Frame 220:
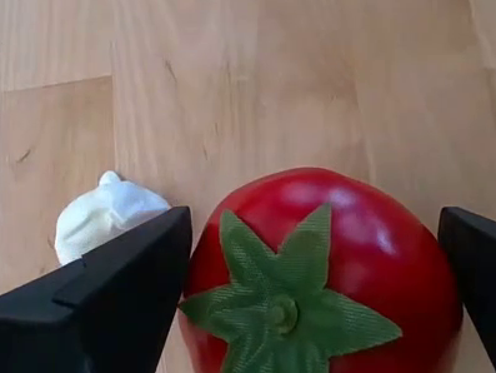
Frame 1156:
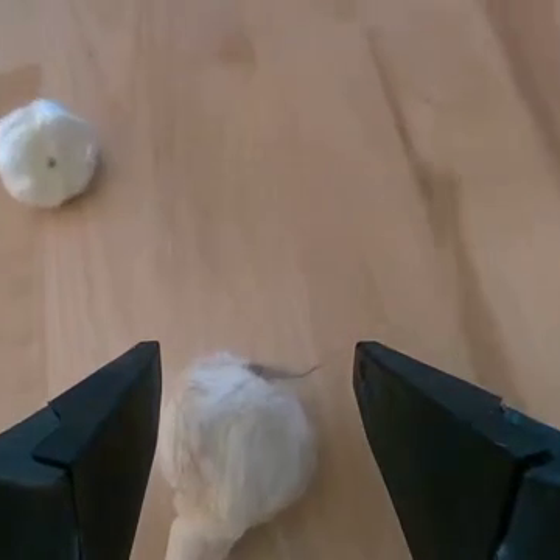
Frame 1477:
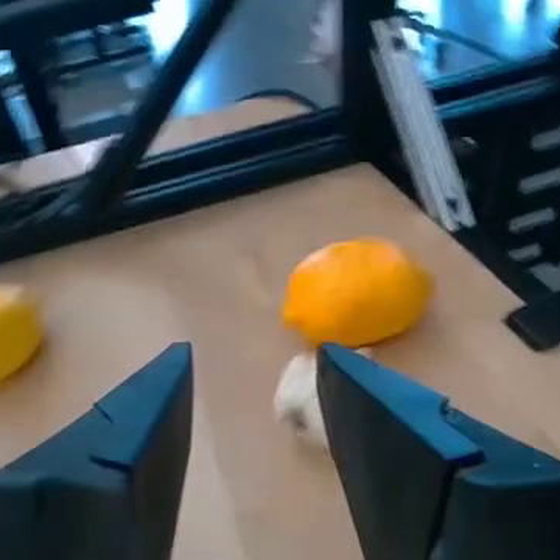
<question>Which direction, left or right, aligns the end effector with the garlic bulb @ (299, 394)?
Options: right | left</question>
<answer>right</answer>
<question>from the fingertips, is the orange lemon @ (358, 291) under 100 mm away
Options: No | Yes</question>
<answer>No</answer>
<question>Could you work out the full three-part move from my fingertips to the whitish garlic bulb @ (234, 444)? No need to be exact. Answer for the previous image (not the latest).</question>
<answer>left by 5 mm, down by 20 mm, forward by 2 mm</answer>
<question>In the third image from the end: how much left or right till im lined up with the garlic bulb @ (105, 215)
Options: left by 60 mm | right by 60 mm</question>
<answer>left by 60 mm</answer>
